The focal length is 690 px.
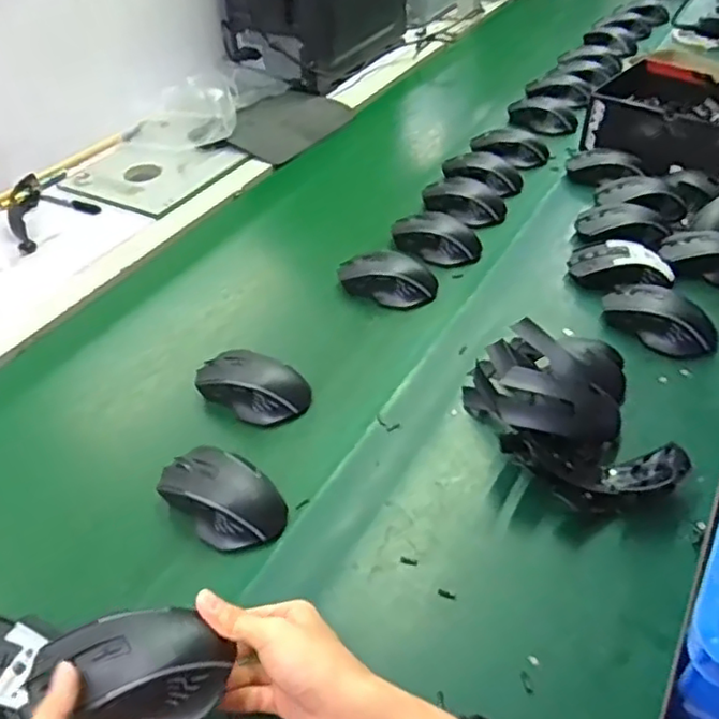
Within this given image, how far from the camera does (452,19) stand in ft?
5.091

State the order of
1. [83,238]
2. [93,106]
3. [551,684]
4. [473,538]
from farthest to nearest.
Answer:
[93,106] > [83,238] > [473,538] > [551,684]

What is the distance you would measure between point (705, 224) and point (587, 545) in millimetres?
504

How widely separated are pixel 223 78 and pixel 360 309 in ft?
1.875

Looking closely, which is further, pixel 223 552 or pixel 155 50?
pixel 155 50

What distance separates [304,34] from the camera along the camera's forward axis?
3.936 ft

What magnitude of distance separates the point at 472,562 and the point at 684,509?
188mm

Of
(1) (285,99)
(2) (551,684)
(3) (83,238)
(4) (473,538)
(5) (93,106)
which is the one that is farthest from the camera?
(1) (285,99)

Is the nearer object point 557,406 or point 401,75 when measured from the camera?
point 557,406

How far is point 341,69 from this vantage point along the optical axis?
1239mm

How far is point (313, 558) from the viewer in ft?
1.837

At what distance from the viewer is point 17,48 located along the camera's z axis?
97.9 cm

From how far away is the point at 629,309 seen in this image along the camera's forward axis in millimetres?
743

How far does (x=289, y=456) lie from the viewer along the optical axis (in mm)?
647

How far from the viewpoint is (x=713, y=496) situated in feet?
1.914

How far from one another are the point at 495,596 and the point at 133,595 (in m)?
0.285

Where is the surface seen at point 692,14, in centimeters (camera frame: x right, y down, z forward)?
(73.3, -75.9, 152.3)

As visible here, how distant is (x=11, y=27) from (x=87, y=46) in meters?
0.125

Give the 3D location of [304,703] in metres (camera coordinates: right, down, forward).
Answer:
(-0.032, 0.197, 0.395)

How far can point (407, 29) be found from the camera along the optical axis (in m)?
1.463

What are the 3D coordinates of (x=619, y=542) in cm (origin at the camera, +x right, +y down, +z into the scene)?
(21.3, 15.0, 56.6)

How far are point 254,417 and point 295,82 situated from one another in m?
0.776

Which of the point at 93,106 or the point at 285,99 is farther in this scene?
the point at 285,99
